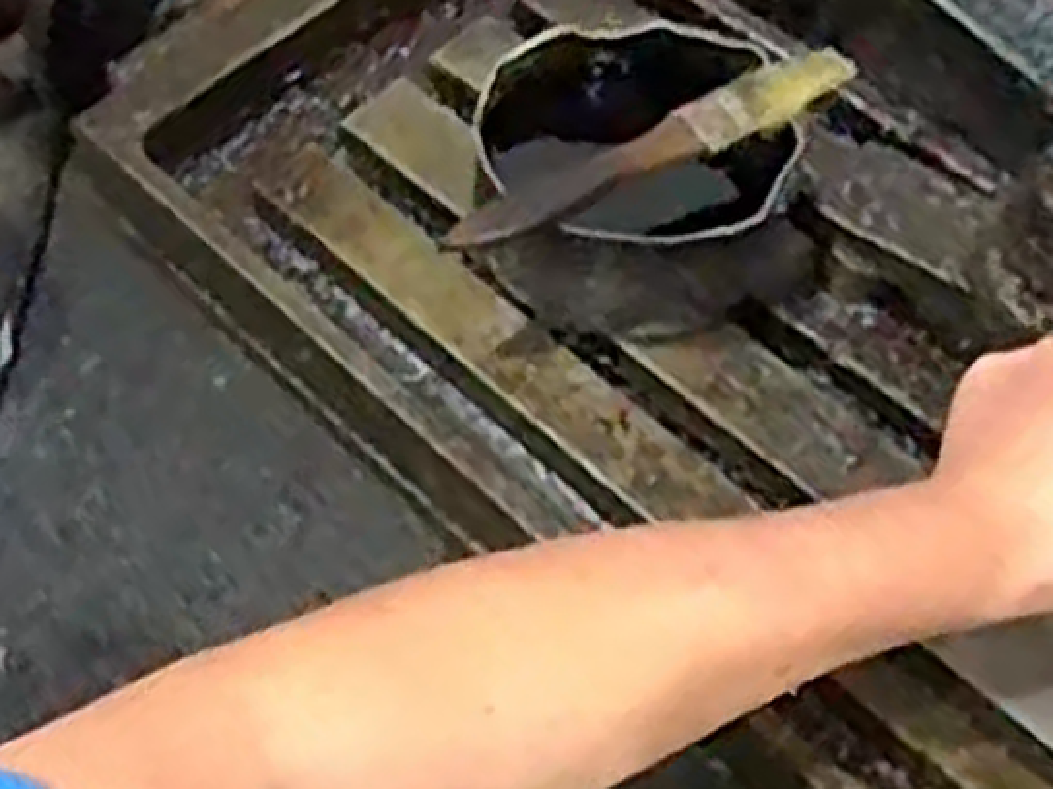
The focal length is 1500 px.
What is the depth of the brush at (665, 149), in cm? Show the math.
Edge pixels: (454, 251), (850, 60)
True size across the line of sight ≈ 14.7 cm
Size in pixels = √((850 − 454)² + (251 − 60)²) = 440 px
Depth = focal length × true size ÷ size in pixels = 1500 × 14.7 ÷ 440 = 50.1 cm
